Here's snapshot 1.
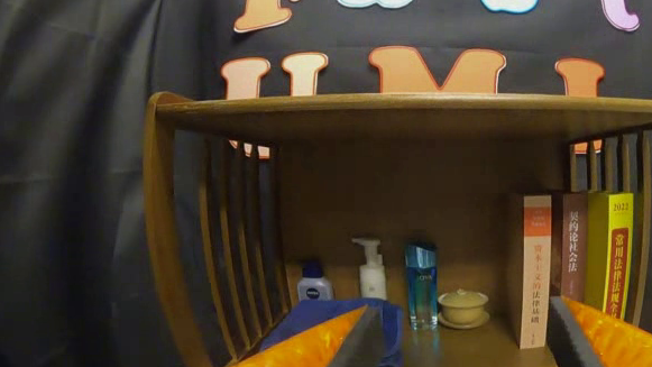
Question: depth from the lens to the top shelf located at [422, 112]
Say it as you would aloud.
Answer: Twelve inches.

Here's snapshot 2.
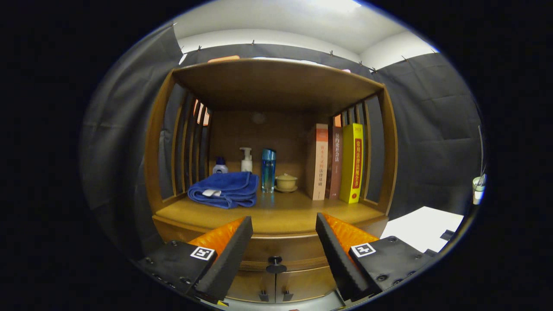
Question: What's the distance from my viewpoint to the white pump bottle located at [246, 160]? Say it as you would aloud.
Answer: Twenty-one inches.

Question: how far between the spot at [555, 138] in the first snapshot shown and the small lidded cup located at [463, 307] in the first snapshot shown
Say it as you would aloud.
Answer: Fourteen inches.

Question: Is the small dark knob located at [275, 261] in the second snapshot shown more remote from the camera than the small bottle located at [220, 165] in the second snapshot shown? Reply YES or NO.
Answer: NO.

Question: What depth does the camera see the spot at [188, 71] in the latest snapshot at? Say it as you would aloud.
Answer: Eight inches.

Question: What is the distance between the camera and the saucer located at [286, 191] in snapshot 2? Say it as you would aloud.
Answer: Twenty inches.

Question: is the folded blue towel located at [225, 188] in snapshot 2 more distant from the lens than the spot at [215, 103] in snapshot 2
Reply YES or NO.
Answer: NO.

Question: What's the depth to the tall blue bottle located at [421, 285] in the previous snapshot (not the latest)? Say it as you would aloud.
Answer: Twenty-three inches.

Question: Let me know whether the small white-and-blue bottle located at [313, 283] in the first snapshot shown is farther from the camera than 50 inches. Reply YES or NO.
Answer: NO.

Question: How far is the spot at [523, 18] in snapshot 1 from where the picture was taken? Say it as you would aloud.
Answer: Thirty-two inches.

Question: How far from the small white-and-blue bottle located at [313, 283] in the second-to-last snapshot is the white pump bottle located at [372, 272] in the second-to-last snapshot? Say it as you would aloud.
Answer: Four inches.

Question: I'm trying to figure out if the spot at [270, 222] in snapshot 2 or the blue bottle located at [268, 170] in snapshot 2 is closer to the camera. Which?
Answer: The spot at [270, 222] in snapshot 2.

